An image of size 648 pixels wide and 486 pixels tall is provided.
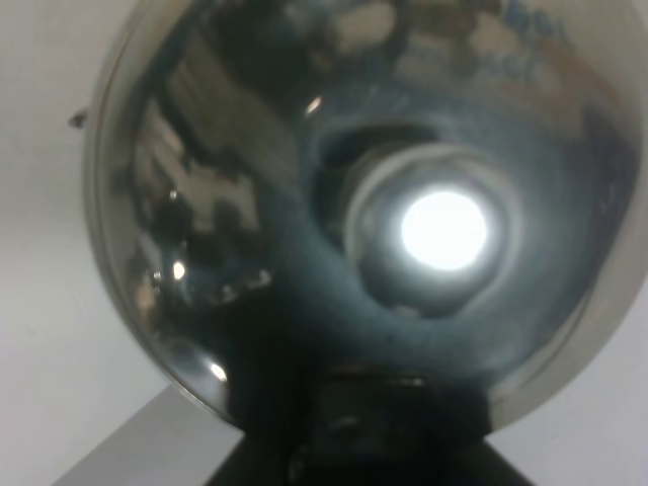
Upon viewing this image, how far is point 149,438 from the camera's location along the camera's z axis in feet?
1.464

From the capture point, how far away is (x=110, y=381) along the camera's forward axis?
0.367 m

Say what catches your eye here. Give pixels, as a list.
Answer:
- shiny teapot (305, 182)

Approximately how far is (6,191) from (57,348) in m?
0.119

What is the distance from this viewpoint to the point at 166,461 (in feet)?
1.446

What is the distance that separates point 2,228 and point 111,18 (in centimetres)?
9.0

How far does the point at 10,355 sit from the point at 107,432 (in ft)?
0.521

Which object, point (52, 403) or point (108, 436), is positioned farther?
point (108, 436)

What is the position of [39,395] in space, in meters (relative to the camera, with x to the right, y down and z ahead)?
(-0.152, 0.080, 0.332)

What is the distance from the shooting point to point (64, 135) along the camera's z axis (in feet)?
0.682

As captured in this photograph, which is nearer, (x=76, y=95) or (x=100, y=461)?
(x=76, y=95)

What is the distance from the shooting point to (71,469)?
1.447 feet

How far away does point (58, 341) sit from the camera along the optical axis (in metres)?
0.302

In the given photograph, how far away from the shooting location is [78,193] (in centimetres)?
23.2

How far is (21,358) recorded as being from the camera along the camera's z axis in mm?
296

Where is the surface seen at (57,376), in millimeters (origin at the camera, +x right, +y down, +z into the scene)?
(-141, 69, 327)

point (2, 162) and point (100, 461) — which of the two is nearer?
point (2, 162)

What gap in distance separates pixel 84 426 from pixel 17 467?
0.045 m
